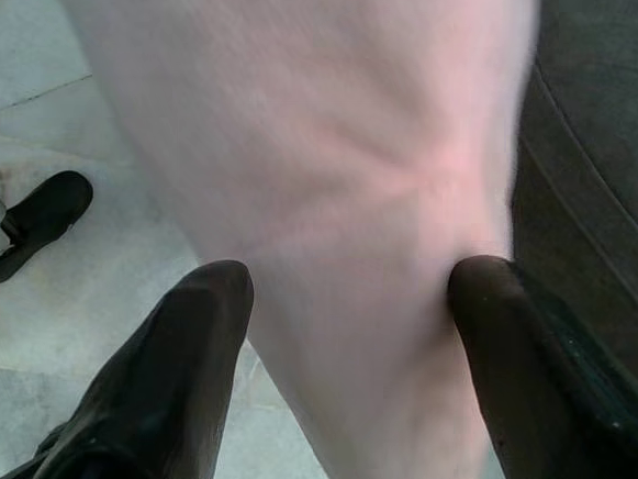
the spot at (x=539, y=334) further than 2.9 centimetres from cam yep
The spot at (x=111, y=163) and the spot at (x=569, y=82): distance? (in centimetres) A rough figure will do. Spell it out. fifty-eight centimetres
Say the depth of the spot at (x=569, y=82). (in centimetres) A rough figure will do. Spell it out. thirty-seven centimetres
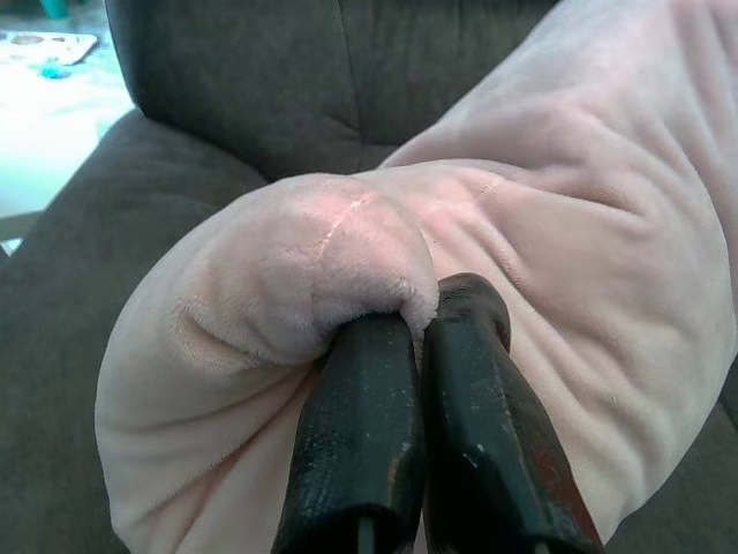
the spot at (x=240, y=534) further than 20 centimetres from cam nope
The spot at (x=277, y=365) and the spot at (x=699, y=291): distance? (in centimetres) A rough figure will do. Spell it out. twelve centimetres
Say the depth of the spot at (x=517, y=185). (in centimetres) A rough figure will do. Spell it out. thirteen centimetres
